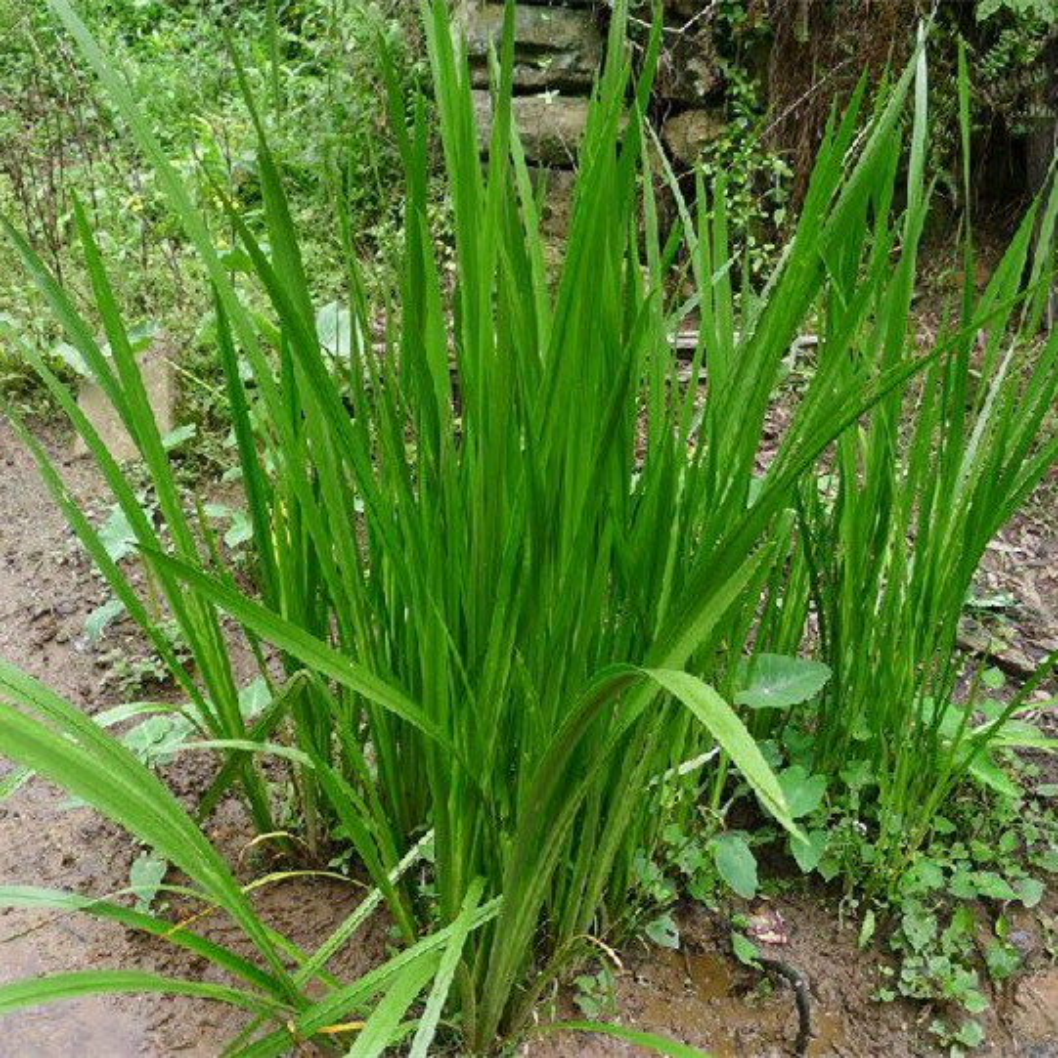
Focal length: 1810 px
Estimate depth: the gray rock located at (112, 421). about 2.71 meters
